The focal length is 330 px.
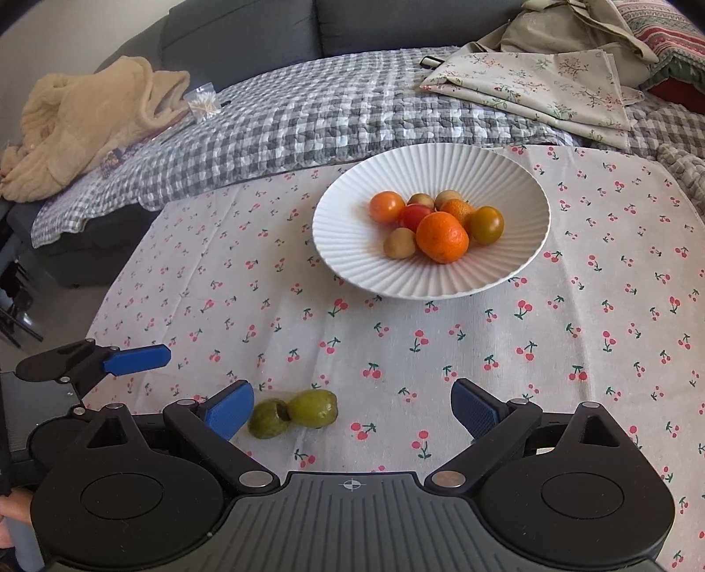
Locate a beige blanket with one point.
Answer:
(88, 119)

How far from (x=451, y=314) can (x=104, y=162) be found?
3.580 ft

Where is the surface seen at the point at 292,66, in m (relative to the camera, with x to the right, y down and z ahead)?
(-0.165, -0.641, 0.705)

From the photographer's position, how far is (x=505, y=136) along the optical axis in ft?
1.123

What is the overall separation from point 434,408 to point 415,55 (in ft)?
2.474

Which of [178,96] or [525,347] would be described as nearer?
[525,347]

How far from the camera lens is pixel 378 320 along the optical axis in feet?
0.879

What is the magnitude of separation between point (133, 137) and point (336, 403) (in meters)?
1.048

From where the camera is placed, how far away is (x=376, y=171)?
338mm

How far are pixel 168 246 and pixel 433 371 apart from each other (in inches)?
16.43

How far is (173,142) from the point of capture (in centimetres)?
55.4

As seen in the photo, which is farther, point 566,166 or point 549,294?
point 566,166

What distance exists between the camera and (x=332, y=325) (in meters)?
0.276

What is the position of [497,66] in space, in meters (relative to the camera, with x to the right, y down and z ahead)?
(0.244, -0.405, 0.411)

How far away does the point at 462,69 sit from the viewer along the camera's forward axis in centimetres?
40.6

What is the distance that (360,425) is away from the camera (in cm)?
21.9

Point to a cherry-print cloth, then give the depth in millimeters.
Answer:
(573, 330), 213 millimeters

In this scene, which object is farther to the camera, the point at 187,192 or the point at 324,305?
the point at 187,192

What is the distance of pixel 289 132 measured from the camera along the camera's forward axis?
1.417 ft

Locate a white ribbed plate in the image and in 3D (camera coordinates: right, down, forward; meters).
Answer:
(353, 264), at (0.000, -0.032, 0.265)
